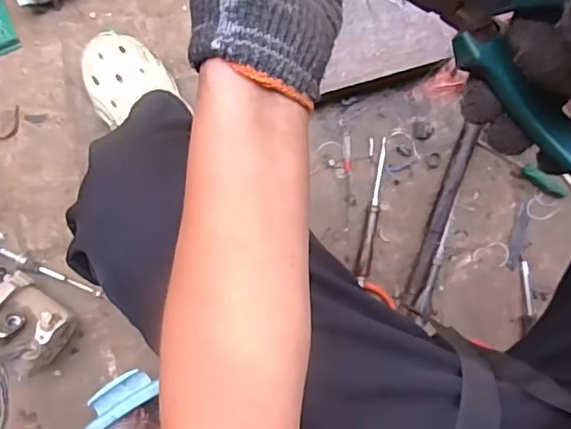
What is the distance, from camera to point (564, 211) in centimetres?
77.2

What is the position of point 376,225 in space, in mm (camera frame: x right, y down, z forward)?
(130, 18, 787)

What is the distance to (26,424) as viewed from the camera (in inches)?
33.04

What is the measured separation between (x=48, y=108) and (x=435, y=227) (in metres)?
0.581

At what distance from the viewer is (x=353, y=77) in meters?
0.736

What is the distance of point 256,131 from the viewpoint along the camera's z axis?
0.255 metres

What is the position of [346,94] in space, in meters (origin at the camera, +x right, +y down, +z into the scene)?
(0.083, -0.162, 0.771)

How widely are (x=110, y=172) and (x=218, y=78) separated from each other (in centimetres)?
13.5

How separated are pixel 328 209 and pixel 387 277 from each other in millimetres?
132

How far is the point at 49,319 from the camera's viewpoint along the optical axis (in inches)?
28.29

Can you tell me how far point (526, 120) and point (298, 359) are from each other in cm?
16.5

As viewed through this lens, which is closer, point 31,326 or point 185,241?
point 185,241

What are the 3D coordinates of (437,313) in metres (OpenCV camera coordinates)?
(0.223, 0.146, 0.792)

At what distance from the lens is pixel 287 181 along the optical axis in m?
0.268

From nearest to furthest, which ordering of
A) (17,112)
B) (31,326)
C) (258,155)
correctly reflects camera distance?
1. (258,155)
2. (31,326)
3. (17,112)

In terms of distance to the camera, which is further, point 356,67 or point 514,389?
point 356,67

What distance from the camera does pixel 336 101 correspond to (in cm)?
77.9

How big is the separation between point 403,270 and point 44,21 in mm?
622

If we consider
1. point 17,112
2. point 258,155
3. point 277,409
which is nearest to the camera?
point 258,155

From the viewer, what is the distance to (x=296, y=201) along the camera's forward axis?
0.276 m

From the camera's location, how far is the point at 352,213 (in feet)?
2.605

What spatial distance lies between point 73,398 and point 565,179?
0.804 metres

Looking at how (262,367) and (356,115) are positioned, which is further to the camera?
(356,115)
